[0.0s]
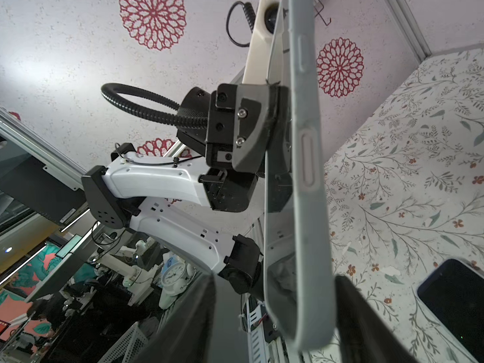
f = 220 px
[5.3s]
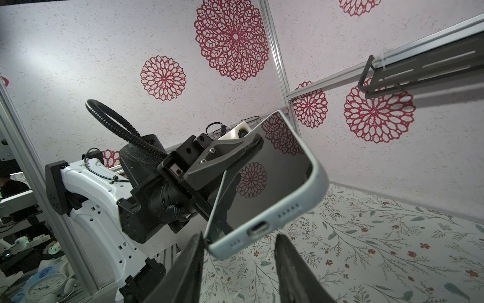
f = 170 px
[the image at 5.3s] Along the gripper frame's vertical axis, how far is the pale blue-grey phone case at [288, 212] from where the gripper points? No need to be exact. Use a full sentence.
The vertical component of the pale blue-grey phone case at [288, 212]'s offset from the gripper axis, in the wrist image, is 3 centimetres up.
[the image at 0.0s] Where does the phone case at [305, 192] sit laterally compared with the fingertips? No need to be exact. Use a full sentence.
The TCP must translate sideways to align with the phone case at [305, 192], by 1 centimetre to the right.
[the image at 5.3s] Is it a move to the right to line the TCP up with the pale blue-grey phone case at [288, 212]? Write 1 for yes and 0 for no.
1
